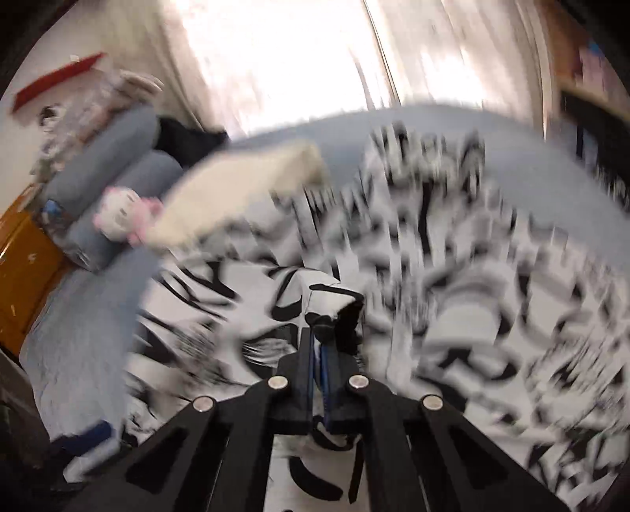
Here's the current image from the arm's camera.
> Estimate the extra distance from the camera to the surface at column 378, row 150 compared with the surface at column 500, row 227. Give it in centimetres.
14.6 centimeters.
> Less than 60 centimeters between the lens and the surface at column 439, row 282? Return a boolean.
True
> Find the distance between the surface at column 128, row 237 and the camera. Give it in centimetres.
54.8 centimeters.
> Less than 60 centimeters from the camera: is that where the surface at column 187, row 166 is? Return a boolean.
False
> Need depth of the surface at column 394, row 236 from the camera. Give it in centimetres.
31.1 centimeters.
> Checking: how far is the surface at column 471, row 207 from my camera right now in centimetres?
29.5 centimeters.
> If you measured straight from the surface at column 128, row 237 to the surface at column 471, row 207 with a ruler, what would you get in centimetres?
82.3 centimeters.
